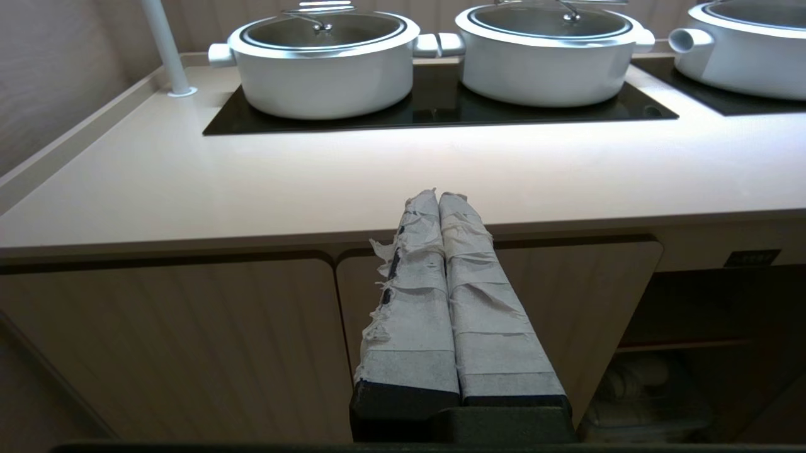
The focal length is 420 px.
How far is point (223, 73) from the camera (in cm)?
98.5
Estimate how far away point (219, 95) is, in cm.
85.9
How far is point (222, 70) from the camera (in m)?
1.00
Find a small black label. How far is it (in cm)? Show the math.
Location: (751, 258)
Edges: (727, 259), (777, 257)
Apparent span = √((777 − 727)² + (259 − 257)²) = 50 px
Actual span ≈ 6.8 cm
Depth = focal length × actual span / apparent span = 420 × 6.8 / 50 = 57.1 cm
